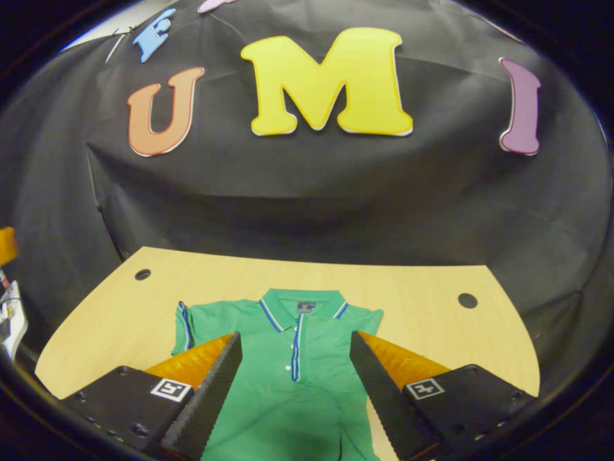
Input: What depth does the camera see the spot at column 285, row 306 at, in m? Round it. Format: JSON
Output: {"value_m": 0.43}
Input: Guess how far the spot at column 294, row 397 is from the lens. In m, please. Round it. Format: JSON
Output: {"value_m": 0.24}
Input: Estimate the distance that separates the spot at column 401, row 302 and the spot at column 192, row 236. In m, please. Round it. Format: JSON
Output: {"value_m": 0.66}
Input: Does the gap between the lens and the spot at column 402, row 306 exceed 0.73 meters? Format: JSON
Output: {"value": false}
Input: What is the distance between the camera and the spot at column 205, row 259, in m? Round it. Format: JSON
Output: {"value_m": 0.58}
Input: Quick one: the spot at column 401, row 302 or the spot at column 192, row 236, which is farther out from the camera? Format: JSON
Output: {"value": "spot at column 192, row 236"}
